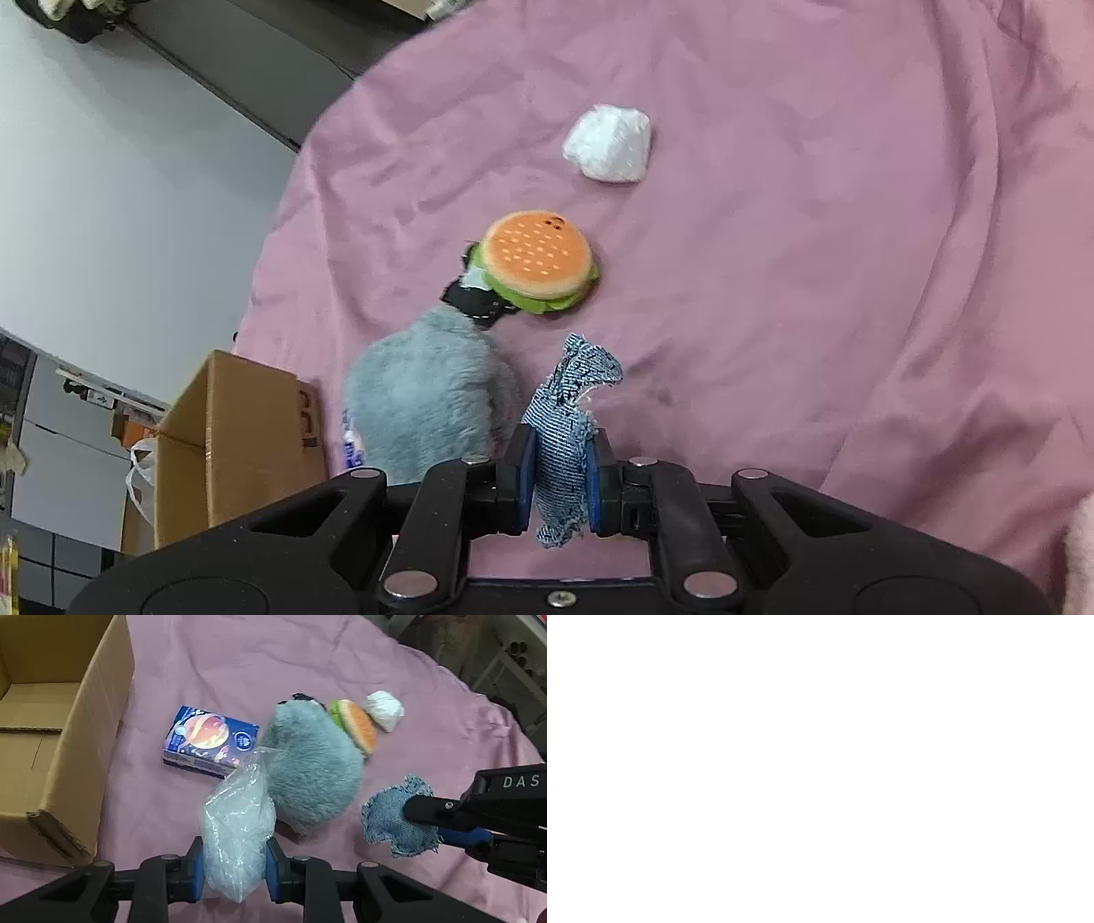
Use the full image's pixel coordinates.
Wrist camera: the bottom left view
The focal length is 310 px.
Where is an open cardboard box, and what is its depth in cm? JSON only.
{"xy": [45, 751], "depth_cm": 23.5}
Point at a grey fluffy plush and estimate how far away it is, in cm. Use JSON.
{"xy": [312, 767], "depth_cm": 19.0}
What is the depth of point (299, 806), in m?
0.196
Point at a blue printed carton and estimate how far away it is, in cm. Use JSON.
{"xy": [209, 740], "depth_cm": 24.9}
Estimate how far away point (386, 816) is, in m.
0.192
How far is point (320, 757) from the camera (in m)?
0.191
